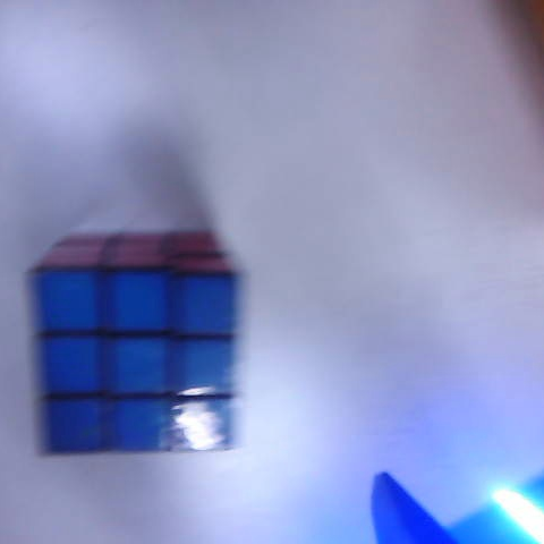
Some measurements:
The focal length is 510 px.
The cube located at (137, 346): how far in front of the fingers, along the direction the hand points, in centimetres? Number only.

6

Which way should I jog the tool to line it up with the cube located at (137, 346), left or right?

left

